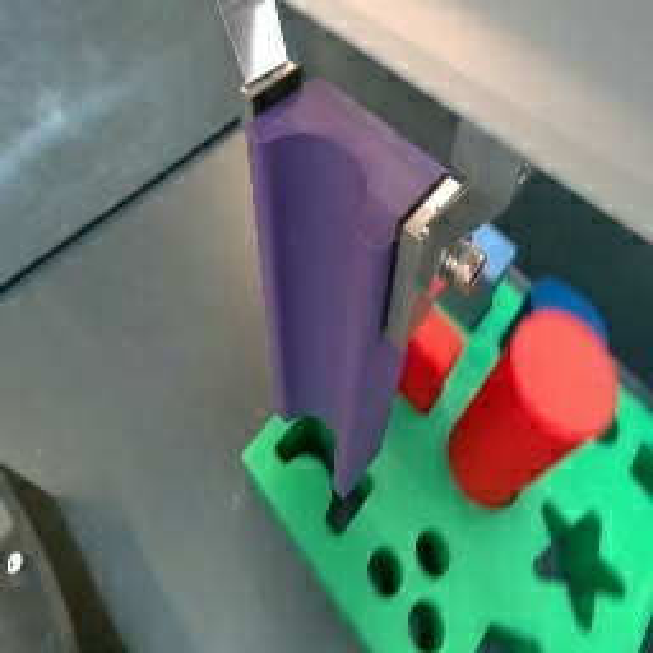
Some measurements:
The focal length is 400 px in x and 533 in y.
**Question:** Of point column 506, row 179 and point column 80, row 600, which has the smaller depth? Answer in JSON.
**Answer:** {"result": "point column 506, row 179"}

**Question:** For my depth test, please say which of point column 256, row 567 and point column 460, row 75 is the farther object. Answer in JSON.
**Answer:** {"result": "point column 256, row 567"}

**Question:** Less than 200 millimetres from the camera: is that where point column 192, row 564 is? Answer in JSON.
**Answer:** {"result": false}

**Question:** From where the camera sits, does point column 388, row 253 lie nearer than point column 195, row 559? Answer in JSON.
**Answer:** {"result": true}

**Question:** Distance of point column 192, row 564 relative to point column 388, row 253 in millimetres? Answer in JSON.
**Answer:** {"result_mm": 254}

